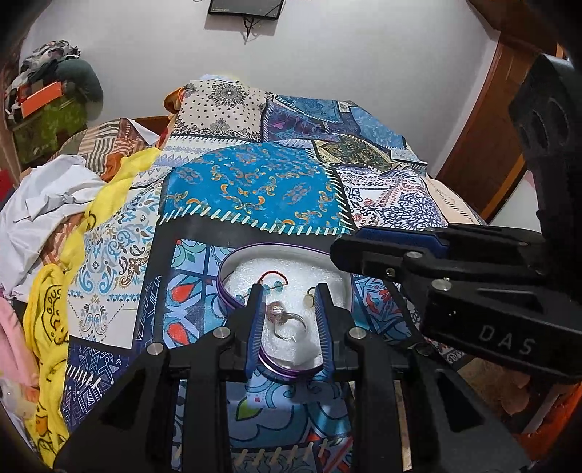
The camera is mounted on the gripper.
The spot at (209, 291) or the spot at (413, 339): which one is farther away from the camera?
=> spot at (209, 291)
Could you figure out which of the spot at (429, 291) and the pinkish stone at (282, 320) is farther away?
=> pinkish stone at (282, 320)
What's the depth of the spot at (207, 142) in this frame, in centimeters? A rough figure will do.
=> 45
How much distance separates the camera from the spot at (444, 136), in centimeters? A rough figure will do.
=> 168
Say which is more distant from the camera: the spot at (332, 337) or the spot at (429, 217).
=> spot at (429, 217)
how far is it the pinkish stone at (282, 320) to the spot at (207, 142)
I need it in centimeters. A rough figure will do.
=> 45
